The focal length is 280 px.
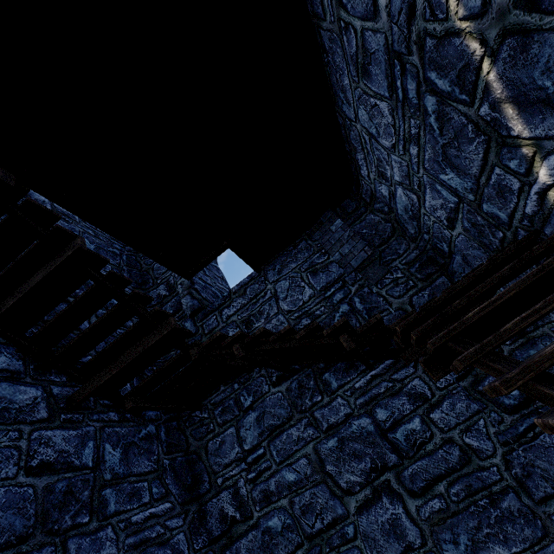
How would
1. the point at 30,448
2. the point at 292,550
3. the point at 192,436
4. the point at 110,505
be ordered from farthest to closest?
the point at 192,436 → the point at 292,550 → the point at 110,505 → the point at 30,448

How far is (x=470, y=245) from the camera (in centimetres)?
380

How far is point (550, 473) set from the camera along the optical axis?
3.37 m

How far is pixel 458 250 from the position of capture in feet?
13.7

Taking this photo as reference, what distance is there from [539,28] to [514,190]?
131cm

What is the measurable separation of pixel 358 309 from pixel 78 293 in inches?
224

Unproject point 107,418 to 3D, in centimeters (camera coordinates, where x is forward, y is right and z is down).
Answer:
(452, -276, 231)

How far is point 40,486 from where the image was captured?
3273mm

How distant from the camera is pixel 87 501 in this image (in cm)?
357

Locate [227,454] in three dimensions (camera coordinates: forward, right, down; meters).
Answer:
(5.08, -0.91, 3.26)

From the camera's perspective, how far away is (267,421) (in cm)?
502

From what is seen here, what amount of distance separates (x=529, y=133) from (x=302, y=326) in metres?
4.21

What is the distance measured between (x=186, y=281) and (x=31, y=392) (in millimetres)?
3668

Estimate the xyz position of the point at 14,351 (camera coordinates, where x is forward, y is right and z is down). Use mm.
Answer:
(3980, -3775, 1076)

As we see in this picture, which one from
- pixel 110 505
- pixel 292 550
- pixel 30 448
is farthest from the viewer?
pixel 292 550

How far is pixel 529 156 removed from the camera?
2236mm

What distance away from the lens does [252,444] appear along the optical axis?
4969 millimetres

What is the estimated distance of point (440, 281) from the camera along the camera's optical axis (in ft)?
15.5

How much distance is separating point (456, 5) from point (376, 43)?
40.5 inches

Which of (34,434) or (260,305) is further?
(260,305)

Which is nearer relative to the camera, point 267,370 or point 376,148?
point 376,148

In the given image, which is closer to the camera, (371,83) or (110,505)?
(371,83)

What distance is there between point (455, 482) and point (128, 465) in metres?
4.73
